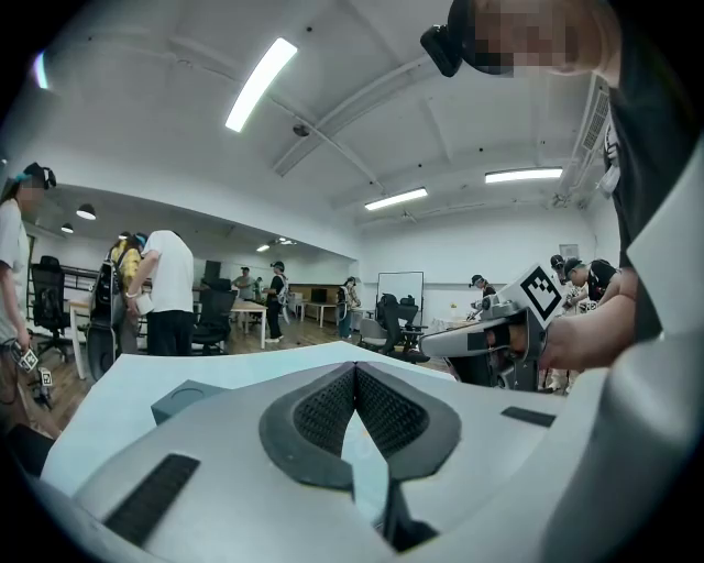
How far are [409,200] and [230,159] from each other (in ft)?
12.114

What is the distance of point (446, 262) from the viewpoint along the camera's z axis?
3.525m

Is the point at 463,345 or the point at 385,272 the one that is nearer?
the point at 463,345

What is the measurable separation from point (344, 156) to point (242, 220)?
210.1cm

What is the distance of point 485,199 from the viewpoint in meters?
2.722

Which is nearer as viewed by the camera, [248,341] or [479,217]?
[248,341]

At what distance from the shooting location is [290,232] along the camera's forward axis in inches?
125.60

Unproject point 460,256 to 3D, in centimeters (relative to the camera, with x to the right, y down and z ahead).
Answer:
(240.7, -53.6, 335.0)

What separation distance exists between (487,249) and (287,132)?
4426 mm

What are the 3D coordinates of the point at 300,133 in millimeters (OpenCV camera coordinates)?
(-600, -1682, 1483)

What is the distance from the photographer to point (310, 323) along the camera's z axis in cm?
520.1

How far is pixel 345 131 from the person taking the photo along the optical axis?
80.50 inches

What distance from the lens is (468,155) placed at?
83.30 inches

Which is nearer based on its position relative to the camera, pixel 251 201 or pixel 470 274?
pixel 251 201

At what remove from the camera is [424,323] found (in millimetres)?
3664

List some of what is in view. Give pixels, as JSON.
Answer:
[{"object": "box", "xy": [186, 397]}]

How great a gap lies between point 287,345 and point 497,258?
15.186 feet

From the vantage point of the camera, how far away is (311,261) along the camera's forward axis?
575.7cm
